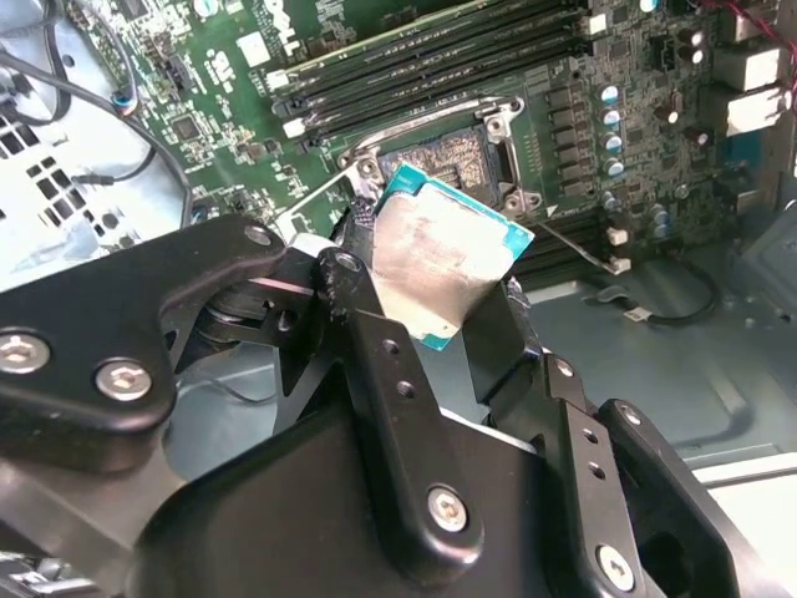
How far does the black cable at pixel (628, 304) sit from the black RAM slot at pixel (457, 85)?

It comes to 6.2 in.

